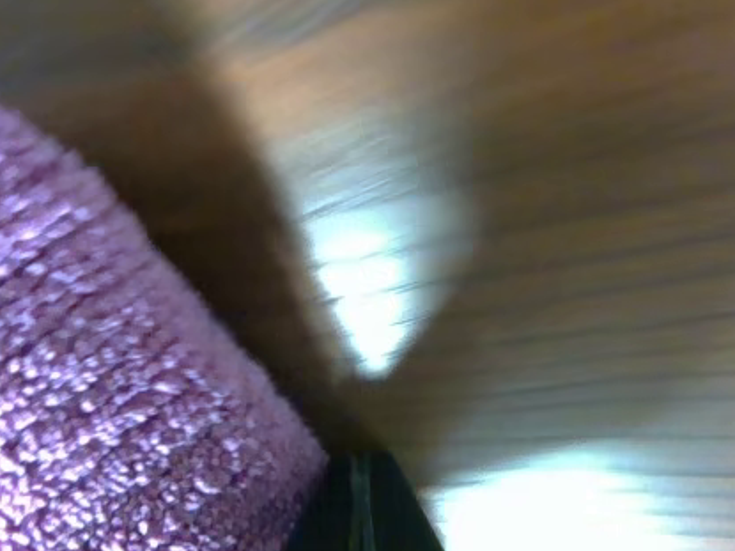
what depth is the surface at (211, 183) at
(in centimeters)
It's 8.1 cm away.
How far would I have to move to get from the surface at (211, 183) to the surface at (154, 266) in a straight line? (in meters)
About 0.014 m, straight-line.
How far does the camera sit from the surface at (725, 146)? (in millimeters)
That's 59 mm.
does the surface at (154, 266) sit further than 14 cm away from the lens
No
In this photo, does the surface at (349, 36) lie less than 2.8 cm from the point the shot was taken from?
No
